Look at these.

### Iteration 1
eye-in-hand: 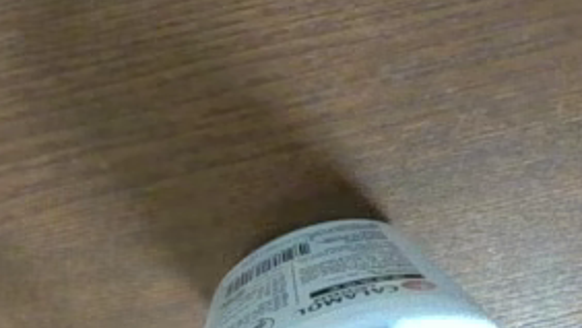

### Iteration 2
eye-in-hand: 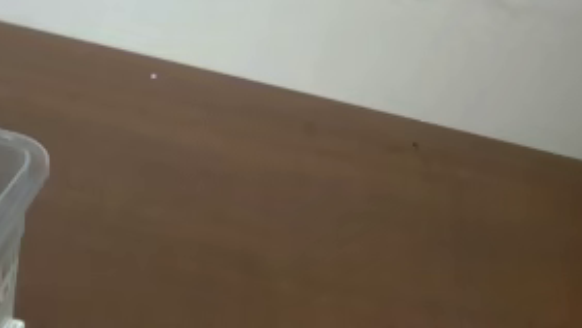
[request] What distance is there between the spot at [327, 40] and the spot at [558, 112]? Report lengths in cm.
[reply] 24 centimeters
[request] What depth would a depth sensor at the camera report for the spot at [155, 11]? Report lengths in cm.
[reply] 62 centimeters
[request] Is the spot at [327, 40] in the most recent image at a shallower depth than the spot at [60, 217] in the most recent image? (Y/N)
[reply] N
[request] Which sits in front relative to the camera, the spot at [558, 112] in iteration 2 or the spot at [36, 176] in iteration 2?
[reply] the spot at [36, 176] in iteration 2
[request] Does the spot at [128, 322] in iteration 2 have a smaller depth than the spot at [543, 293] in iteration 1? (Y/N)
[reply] N
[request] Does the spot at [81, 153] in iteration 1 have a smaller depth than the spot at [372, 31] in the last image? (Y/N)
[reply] Y
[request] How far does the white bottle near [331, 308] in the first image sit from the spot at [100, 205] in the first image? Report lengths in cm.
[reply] 11 centimeters
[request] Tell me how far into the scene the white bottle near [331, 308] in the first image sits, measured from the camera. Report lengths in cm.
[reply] 12 centimeters
